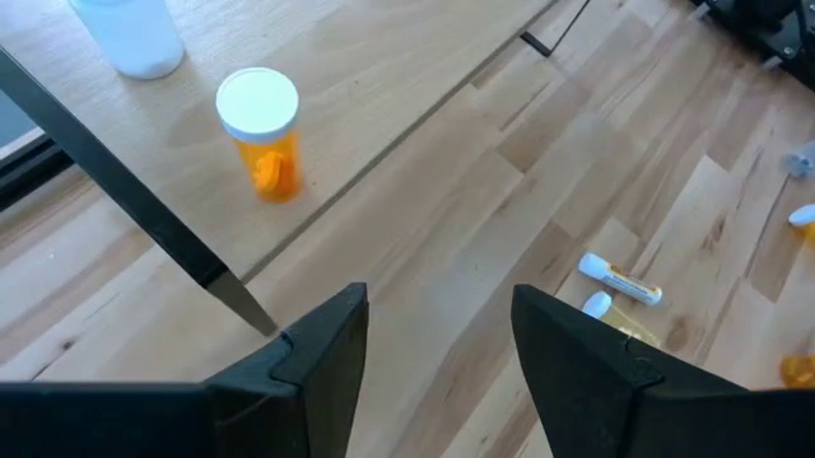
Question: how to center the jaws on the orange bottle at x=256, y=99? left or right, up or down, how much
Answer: To line the gripper up with the orange bottle at x=256, y=99, it should move 6.1 cm left and 5.0 cm up.

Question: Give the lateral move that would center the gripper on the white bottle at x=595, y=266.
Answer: Laterally, the white bottle at x=595, y=266 lies away from the gripper tips by 15.3 cm right.

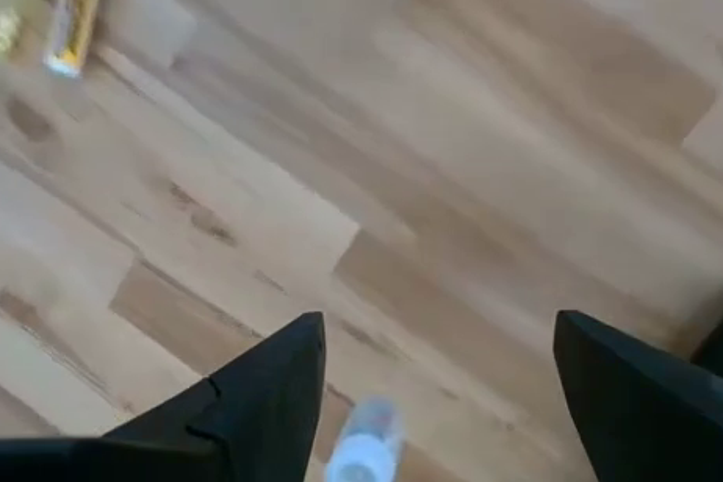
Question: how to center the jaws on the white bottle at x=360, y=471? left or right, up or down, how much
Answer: To line the gripper up with the white bottle at x=360, y=471, it should move 3.0 cm left and 13.0 cm down.

